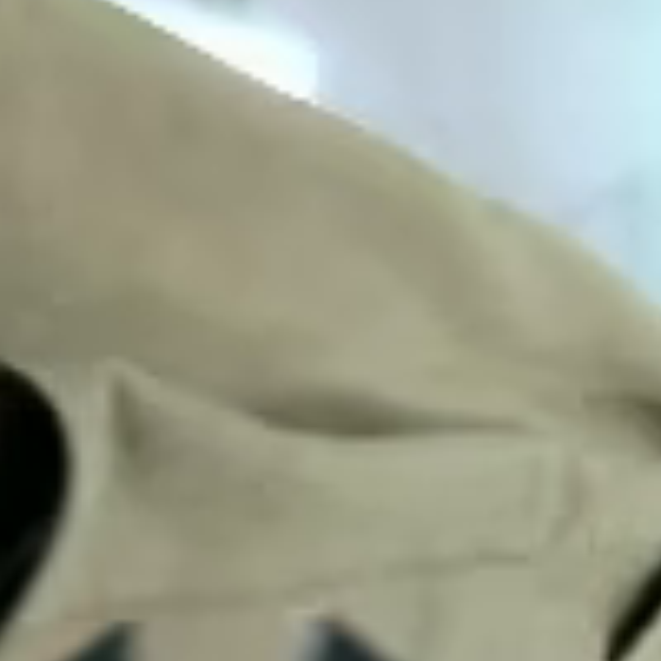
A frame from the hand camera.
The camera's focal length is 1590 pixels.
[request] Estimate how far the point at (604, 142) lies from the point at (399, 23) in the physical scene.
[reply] 15.0 cm
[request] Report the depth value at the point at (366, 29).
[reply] 39.3 cm
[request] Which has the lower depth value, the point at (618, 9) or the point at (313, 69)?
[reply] The point at (313, 69)
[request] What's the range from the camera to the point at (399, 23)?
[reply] 40.6 cm
